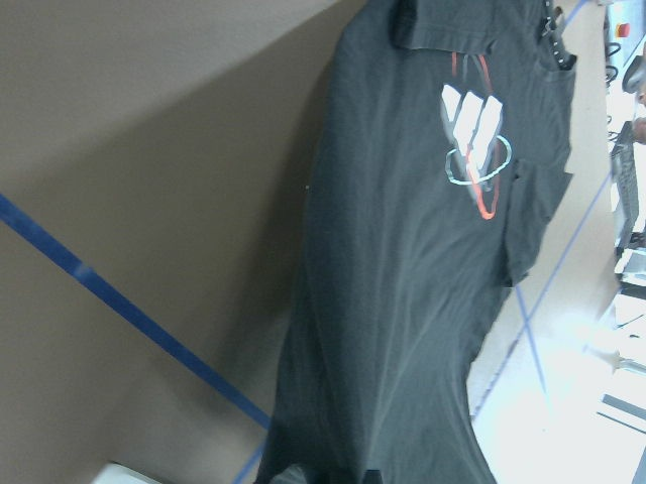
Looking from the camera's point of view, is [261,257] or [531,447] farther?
[531,447]

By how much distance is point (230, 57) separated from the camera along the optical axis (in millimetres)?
320

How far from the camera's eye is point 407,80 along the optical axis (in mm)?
392

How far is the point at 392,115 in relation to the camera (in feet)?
1.272

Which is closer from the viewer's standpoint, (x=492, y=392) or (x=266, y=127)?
(x=266, y=127)

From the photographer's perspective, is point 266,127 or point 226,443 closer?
point 266,127

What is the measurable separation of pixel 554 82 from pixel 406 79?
36.0cm

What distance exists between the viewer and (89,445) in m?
0.308

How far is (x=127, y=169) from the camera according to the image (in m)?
0.288

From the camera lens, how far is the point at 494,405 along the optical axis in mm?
801

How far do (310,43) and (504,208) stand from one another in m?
0.339

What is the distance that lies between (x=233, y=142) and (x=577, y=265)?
2.814 feet

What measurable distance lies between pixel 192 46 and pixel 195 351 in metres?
0.212

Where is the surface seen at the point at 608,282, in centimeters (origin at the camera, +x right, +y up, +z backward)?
(70.2, -9.4, -115.6)

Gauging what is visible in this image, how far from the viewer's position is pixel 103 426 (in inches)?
12.27

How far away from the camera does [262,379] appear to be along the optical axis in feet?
1.324

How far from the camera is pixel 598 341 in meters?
1.212

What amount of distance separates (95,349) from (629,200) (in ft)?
5.258

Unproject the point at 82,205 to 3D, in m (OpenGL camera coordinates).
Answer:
(-0.141, 0.023, -0.275)

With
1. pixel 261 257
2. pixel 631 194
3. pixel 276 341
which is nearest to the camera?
pixel 261 257

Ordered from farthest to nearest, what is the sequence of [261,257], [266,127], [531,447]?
[531,447] → [261,257] → [266,127]

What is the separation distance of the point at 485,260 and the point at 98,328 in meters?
0.438

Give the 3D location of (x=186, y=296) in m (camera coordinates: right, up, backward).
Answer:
(-0.097, -0.037, -0.333)
